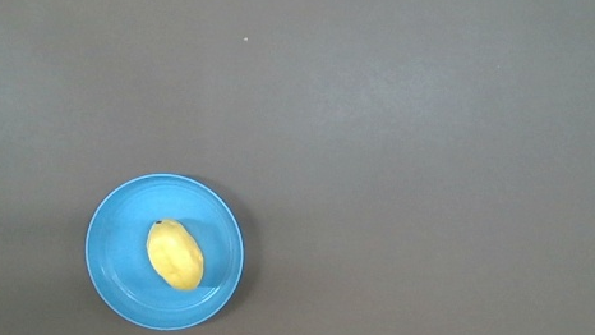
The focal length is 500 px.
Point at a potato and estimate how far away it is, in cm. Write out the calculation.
Position in the image: (175, 255)
Endpoints: (151, 227), (200, 283)
Size in the image = √((200 - 151)² + (283 - 227)²) = 74 px
Physical size ≈ 8.8 cm
Depth = focal length × physical size / size in the image = 500 × 8.8 / 74 = 59.5 cm
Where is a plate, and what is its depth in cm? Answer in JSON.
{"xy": [124, 266], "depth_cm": 63.0}
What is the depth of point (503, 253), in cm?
62.4
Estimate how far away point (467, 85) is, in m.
0.606
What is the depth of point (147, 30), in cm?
60.8
